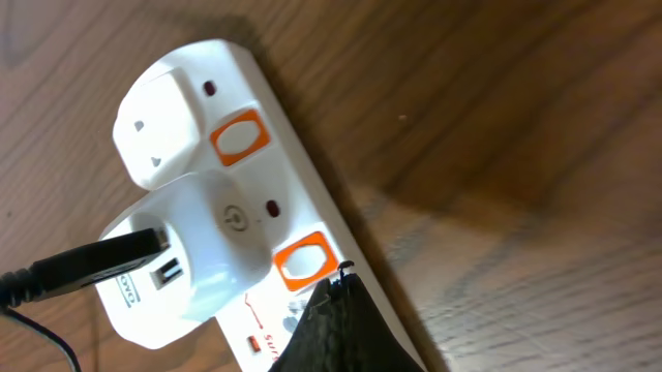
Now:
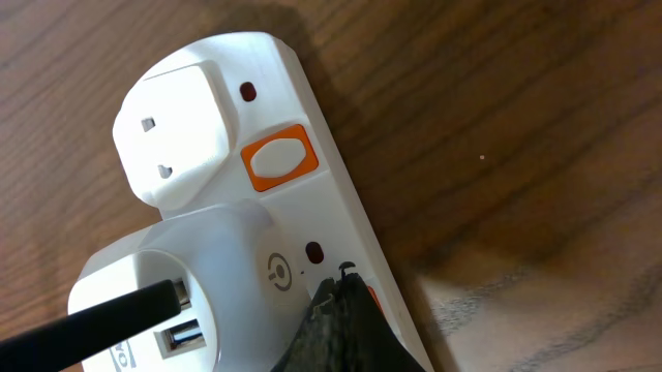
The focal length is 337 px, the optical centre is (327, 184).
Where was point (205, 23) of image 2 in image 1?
[178, 37]
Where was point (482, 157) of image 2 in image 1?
[403, 117]
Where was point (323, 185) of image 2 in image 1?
[275, 155]
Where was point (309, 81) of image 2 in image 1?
[264, 74]
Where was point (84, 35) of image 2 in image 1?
[87, 62]
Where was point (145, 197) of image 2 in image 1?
[143, 183]
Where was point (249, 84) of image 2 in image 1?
[210, 82]
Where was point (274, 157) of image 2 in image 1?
[235, 137]
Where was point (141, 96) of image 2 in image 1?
[131, 104]
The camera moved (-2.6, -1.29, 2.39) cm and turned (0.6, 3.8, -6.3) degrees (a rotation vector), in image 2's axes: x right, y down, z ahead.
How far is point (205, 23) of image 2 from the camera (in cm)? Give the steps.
Same point in image 1: (178, 37)
Lens distortion: small
Corrected for the turn = (178, 37) rotated by (-0.6, -3.8, 6.3) degrees = (169, 20)
Parallax in x = 169 − 205 = -36 px
Pixels from centre = 169 − 327 = -158 px
Depth = (focal length × move right − pixels from centre × move ahead) / parallax = (337 × (-2.6) − (-158) × 2.39) / (-36) = (-876.2 − (-377.62)) / (-36) = -498.58 / (-36) = 13.8 cm
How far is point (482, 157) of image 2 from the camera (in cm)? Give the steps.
Same point in image 1: (403, 117)
Lens distortion: small
Corrected for the turn = (403, 117) rotated by (-0.6, -3.8, 6.3) degrees = (386, 129)
Parallax in x = 386 − 482 = -96 px
Pixels from centre = 386 − 327 = 59 px
Depth = (focal length × move right − pixels from centre × move ahead) / parallax = (337 × (-2.6) − 59 × 2.39) / (-96) = (-876.2 − 141.01) / (-96) = -1017.21 / (-96) = 10.6 cm
